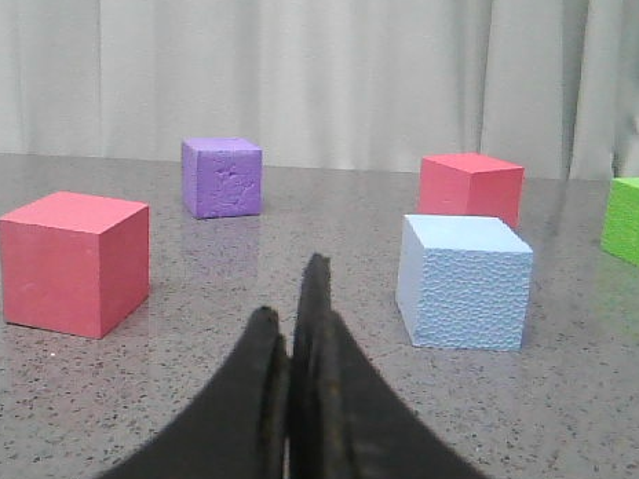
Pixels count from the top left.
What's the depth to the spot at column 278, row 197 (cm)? 66 cm
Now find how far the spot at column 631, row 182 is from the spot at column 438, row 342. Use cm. 26 cm
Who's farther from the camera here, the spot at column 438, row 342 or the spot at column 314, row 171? the spot at column 314, row 171
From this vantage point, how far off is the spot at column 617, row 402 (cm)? 34 cm
